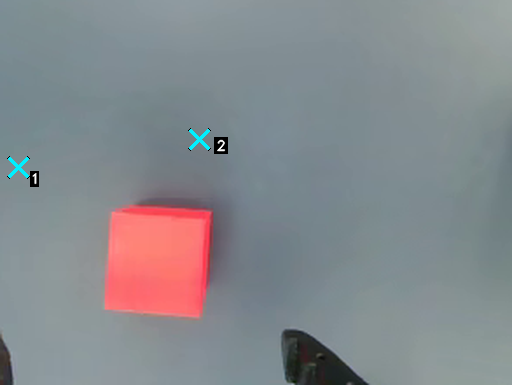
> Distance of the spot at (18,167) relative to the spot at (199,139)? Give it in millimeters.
75 millimetres.
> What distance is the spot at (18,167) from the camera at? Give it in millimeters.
163 millimetres.
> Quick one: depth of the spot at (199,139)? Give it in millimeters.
167 millimetres.
